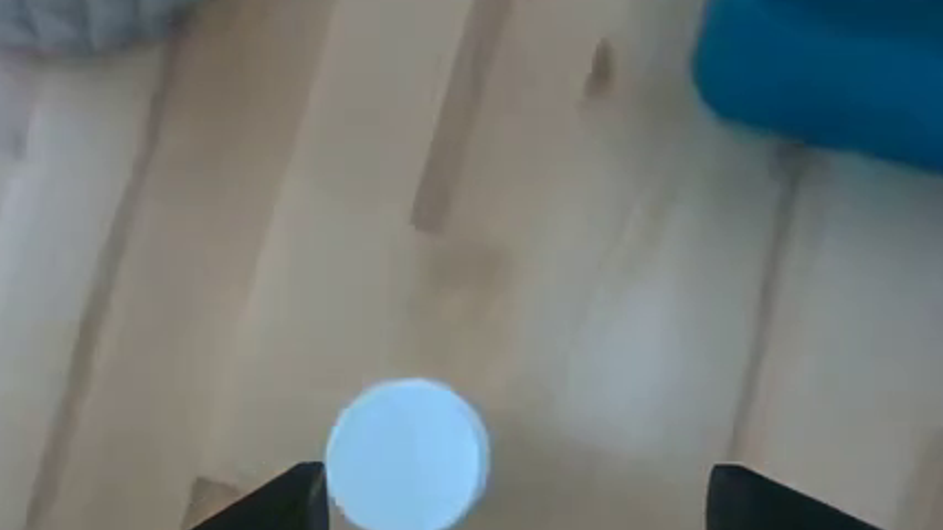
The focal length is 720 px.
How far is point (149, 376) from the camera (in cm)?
23.6
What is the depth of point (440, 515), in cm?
16.2
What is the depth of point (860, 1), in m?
0.17
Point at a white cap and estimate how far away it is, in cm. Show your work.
Location: (405, 462)
Endpoints: (325, 460), (489, 460)
Apparent size = 489 - 325 = 164 px
Physical size ≈ 3.8 cm
Distance = focal length · physical size / apparent size = 720 · 3.8 / 164 = 16.7 cm
